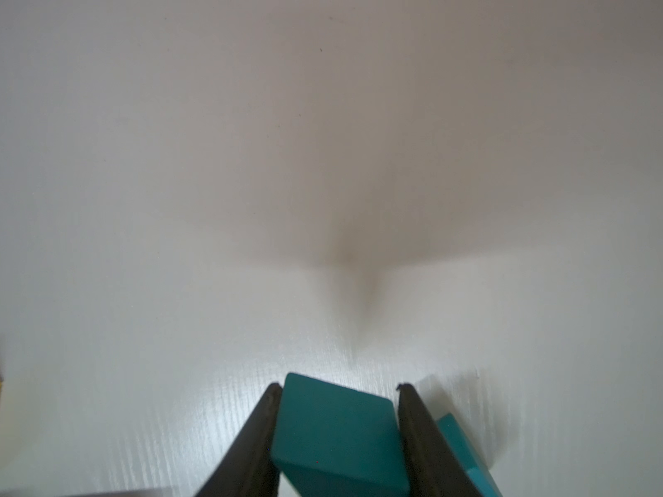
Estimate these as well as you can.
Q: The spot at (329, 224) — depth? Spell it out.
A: Six inches
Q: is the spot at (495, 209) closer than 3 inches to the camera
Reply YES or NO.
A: NO
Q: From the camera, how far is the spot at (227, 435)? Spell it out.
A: Six inches
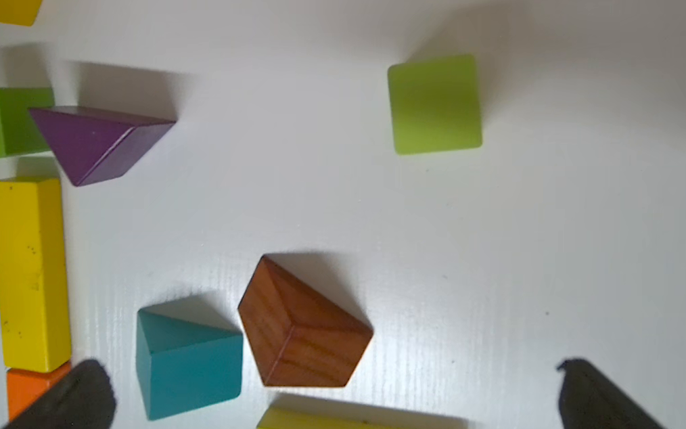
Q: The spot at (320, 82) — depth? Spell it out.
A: Eight inches
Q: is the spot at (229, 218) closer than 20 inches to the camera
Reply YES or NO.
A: YES
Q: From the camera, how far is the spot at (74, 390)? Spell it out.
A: Four inches
